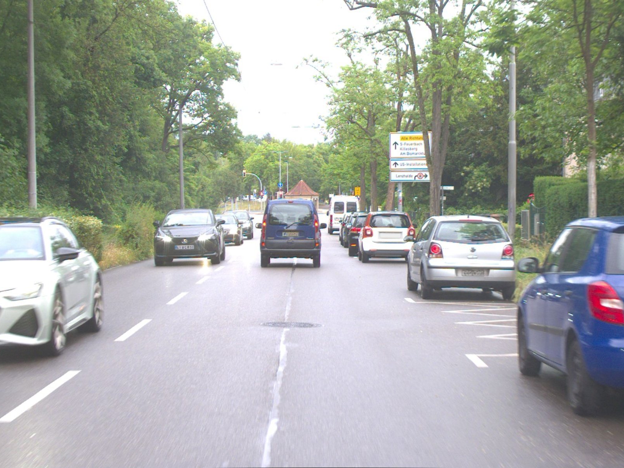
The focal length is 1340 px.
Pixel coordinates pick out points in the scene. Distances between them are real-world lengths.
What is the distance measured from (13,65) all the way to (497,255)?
3837 cm

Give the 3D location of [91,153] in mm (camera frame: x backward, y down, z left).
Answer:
(-64001, -3802, 10530)

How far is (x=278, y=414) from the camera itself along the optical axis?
32.5ft

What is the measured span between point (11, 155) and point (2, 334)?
39.6m

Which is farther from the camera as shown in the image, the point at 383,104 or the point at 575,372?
the point at 383,104

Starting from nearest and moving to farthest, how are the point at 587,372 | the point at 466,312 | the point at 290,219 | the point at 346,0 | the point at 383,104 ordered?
the point at 587,372, the point at 466,312, the point at 290,219, the point at 346,0, the point at 383,104

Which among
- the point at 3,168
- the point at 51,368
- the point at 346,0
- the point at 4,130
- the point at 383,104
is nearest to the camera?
the point at 51,368

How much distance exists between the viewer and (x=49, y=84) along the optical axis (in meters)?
59.0

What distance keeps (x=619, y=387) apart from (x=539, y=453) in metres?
1.31

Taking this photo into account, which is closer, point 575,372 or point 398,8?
point 575,372

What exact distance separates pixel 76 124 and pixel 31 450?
54.0 meters

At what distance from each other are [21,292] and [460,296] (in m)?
11.2

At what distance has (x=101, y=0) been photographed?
56.7 m

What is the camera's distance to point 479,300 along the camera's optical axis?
2277 cm

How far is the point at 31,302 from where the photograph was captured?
13876mm

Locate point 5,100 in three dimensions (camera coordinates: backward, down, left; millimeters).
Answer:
(-57228, -5698, 13129)

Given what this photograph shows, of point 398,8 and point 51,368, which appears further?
point 398,8

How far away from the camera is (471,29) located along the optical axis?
155ft

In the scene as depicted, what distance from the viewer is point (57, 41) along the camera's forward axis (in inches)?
2269

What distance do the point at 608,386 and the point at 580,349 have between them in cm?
65

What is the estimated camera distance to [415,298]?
2302 centimetres

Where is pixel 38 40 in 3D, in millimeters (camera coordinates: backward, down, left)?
(-61610, -8849, 12605)

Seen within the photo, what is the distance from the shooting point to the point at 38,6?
61815mm
